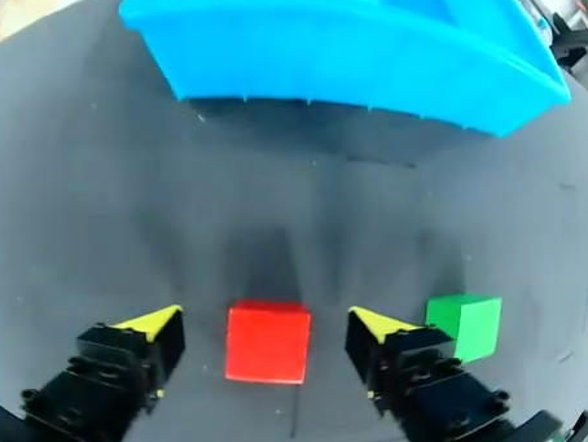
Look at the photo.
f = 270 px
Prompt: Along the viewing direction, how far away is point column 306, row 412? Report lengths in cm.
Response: 12 cm.

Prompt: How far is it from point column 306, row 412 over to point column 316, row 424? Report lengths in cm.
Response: 1 cm.

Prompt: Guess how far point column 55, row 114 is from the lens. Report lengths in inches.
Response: 5 in.

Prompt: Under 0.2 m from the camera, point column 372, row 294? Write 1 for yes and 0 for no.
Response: 1

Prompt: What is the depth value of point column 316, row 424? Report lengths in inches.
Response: 5 in.

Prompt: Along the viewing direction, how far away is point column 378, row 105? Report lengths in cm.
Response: 14 cm.

